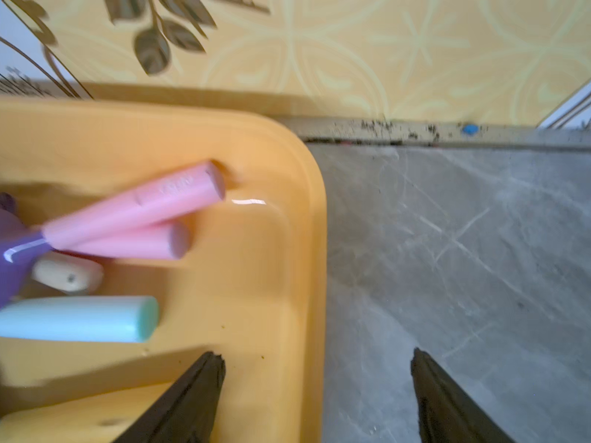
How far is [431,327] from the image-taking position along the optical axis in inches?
6.67

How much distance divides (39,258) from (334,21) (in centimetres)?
24.4

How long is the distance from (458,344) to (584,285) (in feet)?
0.364

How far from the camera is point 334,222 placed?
19.8 centimetres

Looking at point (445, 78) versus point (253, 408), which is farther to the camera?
point (445, 78)

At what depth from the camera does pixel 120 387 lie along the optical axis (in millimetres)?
165

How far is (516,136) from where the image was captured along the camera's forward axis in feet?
0.713

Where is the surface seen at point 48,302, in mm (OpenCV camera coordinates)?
(-153, 47, 164)

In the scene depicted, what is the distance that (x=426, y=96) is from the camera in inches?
8.15

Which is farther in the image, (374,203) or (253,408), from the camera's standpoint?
(374,203)

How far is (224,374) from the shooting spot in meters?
0.104

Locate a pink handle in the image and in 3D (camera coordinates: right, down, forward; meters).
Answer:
[131, 215], at (-0.104, -0.004, 0.165)

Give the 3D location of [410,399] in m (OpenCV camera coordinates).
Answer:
(0.075, 0.107, 0.156)

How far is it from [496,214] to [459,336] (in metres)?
0.099

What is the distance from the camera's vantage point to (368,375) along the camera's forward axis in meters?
0.162

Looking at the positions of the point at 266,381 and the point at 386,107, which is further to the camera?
the point at 386,107

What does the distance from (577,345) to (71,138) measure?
0.366 m

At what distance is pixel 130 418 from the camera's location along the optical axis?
0.468ft
